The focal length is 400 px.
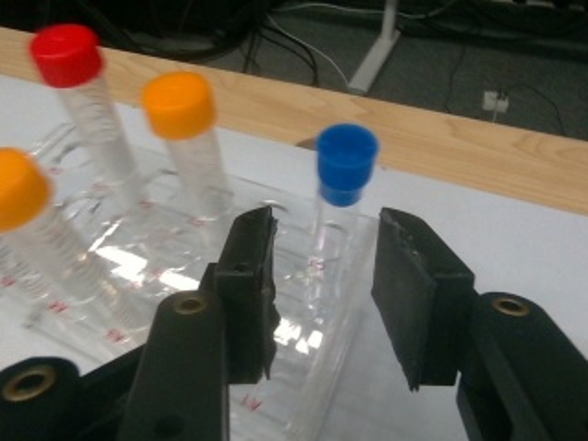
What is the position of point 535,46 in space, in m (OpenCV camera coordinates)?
(0.903, -0.651, 1.501)

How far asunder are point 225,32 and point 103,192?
5.104ft

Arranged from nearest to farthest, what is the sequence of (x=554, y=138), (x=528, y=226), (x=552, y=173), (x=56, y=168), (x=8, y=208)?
(x=8, y=208) → (x=56, y=168) → (x=528, y=226) → (x=552, y=173) → (x=554, y=138)

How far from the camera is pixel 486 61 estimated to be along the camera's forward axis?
145.3 centimetres

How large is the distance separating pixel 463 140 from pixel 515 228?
101 mm

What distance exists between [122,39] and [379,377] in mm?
1521

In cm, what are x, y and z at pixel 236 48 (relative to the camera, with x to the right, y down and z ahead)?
(-23.1, -68.5, 158.2)

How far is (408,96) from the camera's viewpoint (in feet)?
4.396

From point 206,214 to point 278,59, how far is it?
1.500m

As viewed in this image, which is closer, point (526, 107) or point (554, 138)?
point (554, 138)

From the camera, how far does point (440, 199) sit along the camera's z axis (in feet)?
0.810

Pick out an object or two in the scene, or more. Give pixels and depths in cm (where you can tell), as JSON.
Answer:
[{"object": "orange-capped tube", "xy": [186, 136], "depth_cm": 11.8}, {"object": "blue-capped tube standing there", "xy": [344, 184], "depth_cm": 10.7}, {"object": "red-capped tube", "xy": [81, 101], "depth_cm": 13.4}, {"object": "clear rack", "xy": [173, 267]}]

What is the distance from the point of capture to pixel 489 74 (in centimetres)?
140.3

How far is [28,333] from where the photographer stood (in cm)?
19.9

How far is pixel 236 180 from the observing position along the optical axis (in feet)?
0.856

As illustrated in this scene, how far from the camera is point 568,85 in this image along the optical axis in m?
1.346

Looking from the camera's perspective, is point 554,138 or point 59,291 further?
point 554,138

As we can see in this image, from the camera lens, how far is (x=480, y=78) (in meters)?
1.390
